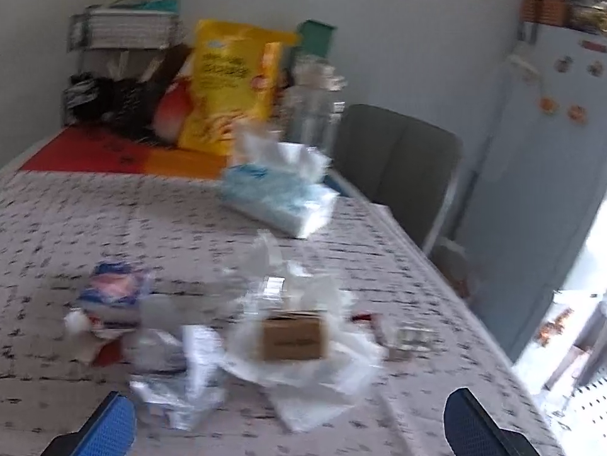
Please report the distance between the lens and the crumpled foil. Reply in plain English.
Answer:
Measured from the camera, the crumpled foil is 220 mm away.
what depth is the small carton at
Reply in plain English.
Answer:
In this image, the depth of the small carton is roughly 265 mm.
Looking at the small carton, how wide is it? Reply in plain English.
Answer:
The width of the small carton is 47 mm.
